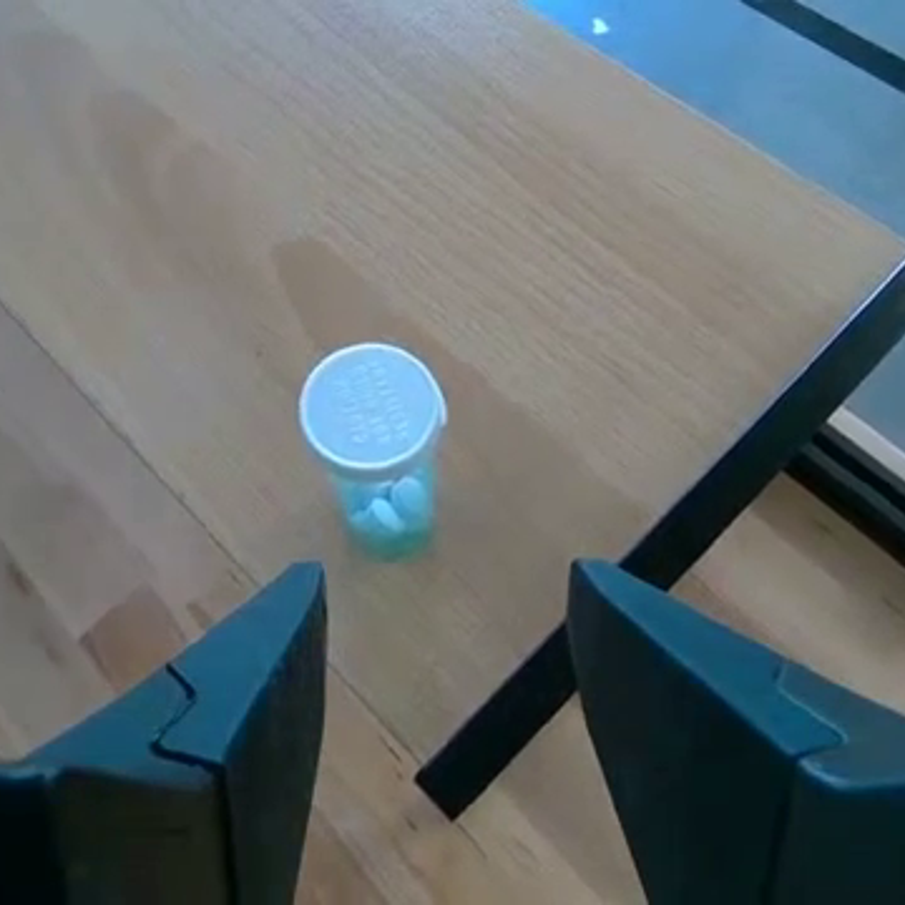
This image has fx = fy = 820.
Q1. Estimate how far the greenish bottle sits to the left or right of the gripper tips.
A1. Left: 12 millimetres

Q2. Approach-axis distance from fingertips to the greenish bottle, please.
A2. 45 millimetres

